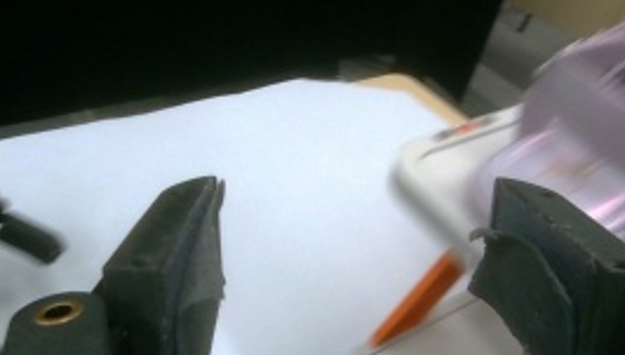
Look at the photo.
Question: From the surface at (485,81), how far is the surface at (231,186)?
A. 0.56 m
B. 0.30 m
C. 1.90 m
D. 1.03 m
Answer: C

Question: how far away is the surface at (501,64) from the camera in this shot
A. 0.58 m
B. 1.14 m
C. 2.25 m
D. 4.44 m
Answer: C

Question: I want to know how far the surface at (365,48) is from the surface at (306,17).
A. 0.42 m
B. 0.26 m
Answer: B

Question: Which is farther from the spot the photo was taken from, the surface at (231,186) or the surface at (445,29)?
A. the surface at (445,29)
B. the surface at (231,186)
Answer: A

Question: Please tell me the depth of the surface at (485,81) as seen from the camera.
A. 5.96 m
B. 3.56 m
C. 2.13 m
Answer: C

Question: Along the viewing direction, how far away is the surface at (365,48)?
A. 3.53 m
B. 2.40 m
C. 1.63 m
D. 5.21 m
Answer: C

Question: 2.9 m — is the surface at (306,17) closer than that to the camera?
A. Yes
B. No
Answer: A

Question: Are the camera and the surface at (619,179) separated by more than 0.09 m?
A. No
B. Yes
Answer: B

